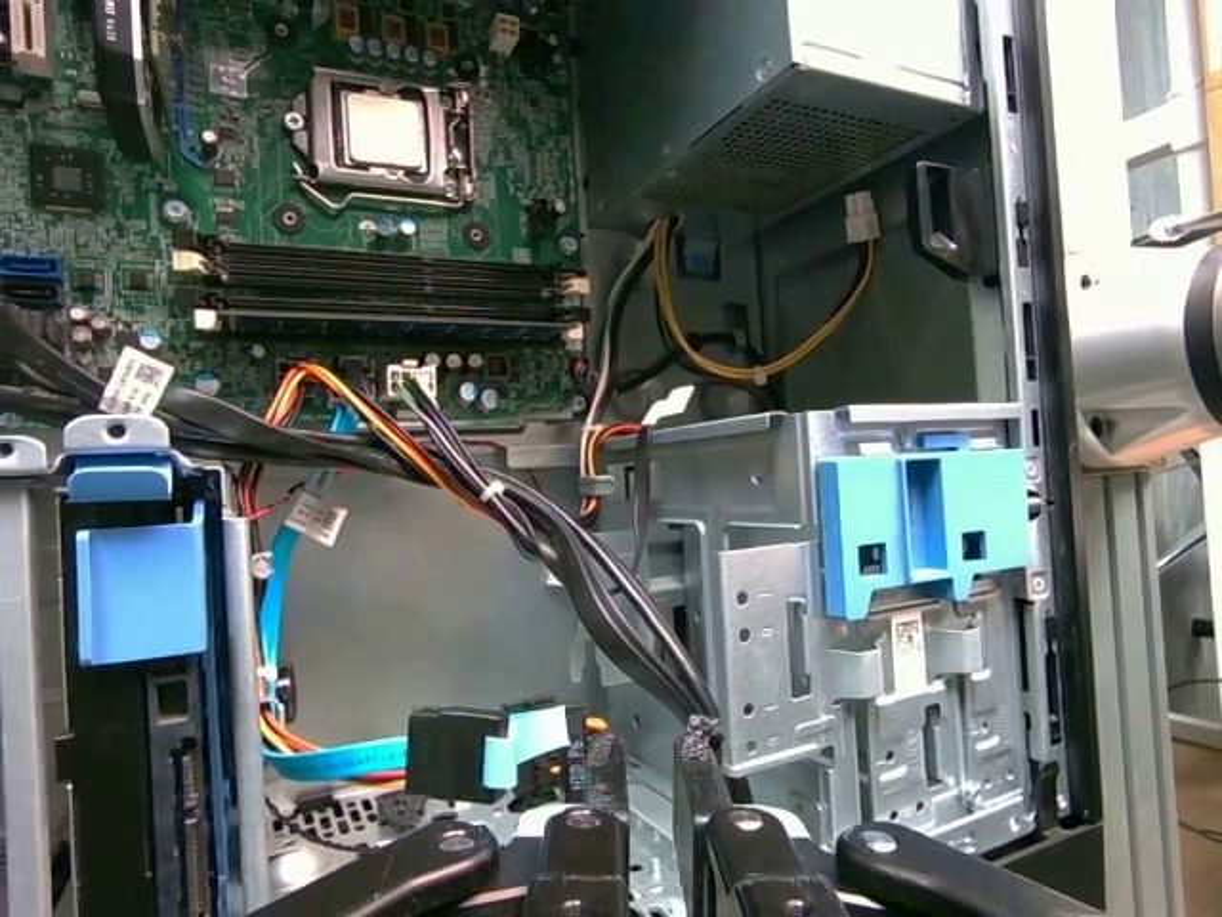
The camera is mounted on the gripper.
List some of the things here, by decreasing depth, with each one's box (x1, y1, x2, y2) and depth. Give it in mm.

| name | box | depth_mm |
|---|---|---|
| yellow cable | [655, 227, 874, 382] | 339 |
| green motherboard | [0, 0, 584, 424] | 306 |
| black RAM module | [199, 237, 571, 302] | 273 |
| black RAM module | [191, 290, 588, 342] | 264 |
| yellow cable | [286, 363, 479, 508] | 259 |
| black cable bundle | [0, 302, 716, 720] | 238 |
| blue plastic latch | [916, 432, 972, 451] | 232 |
| blue plastic latch | [815, 449, 1031, 621] | 231 |
| metal drive cage | [601, 405, 1067, 852] | 209 |
| metal drive cage | [0, 415, 267, 913] | 149 |
| blue plastic latch | [74, 501, 208, 667] | 147 |
| blue plastic latch | [67, 453, 174, 502] | 144 |

